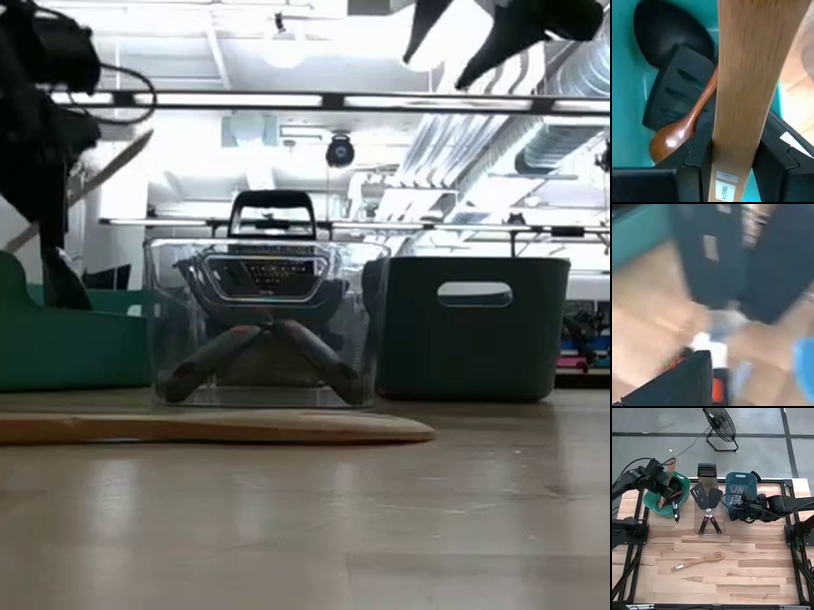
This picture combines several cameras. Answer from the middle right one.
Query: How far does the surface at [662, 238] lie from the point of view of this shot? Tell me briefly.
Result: Depth: 50.5 centimeters.
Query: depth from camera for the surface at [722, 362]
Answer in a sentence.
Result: It's roughly 34.7 centimeters from the lens.
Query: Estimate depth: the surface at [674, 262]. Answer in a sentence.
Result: I'd estimate 49.6 centimeters.
